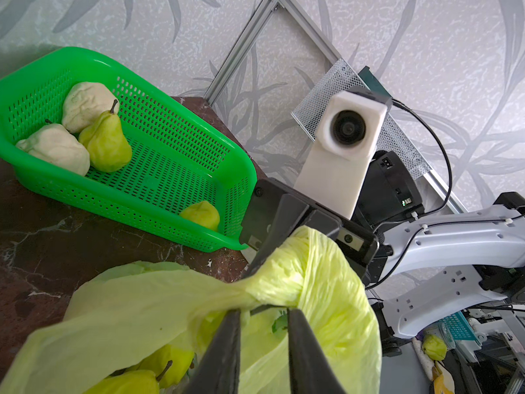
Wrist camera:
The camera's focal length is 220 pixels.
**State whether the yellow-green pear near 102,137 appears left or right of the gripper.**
left

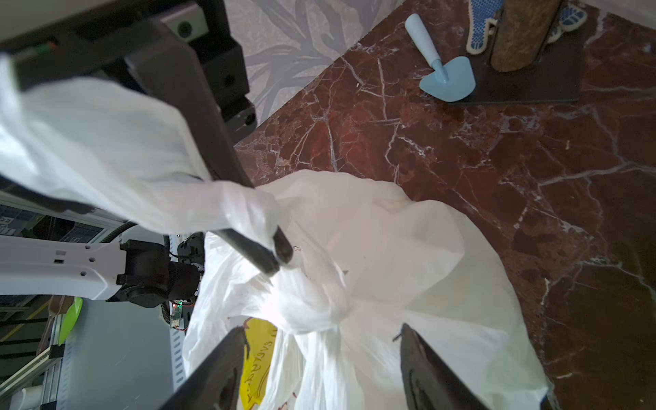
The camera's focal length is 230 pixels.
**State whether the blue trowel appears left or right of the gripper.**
right

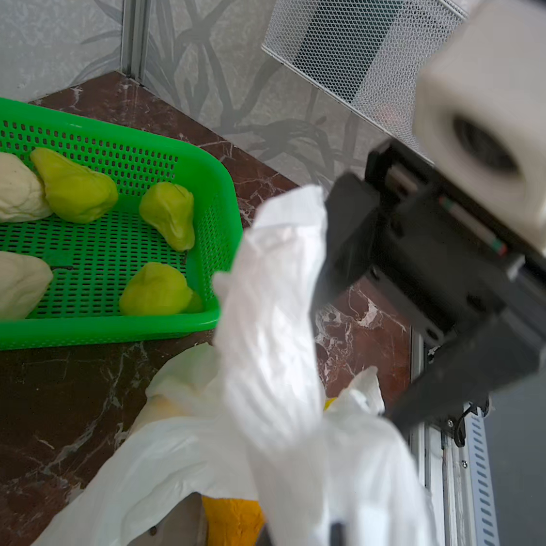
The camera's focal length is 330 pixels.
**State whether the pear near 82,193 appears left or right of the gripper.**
left

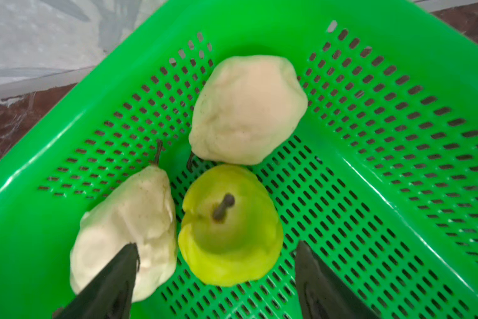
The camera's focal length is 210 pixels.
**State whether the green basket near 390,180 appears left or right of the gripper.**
right

